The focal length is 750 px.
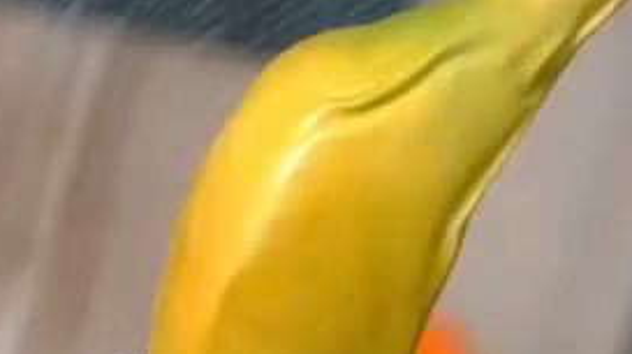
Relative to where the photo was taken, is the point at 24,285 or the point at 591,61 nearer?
the point at 24,285

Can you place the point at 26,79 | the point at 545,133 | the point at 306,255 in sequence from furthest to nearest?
1. the point at 545,133
2. the point at 26,79
3. the point at 306,255

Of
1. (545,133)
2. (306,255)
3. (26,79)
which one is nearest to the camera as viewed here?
(306,255)

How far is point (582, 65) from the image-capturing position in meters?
0.278

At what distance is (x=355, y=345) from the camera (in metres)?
0.080

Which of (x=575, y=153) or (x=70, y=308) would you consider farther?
(x=575, y=153)

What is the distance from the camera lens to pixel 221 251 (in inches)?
3.10

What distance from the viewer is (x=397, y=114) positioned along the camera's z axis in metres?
0.079

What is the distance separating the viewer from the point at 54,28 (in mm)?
195

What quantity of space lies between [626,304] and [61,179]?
0.220m

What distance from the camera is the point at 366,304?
80 mm

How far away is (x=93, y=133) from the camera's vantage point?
0.661ft

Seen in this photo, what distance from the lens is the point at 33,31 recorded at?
193 mm

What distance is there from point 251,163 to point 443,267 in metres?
0.024

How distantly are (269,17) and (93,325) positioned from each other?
10.2 centimetres

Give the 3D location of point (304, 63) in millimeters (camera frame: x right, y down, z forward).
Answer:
(-2, -12, 83)

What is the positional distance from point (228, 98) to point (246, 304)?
5.77 inches

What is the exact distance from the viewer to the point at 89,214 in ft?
0.664

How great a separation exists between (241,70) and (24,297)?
0.292ft

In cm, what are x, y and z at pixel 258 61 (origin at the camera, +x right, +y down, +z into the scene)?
(-1.7, -3.3, 22.1)

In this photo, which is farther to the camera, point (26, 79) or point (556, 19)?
point (26, 79)

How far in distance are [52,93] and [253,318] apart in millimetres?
139

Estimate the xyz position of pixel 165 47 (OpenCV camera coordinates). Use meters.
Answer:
(-0.042, -0.036, 0.209)
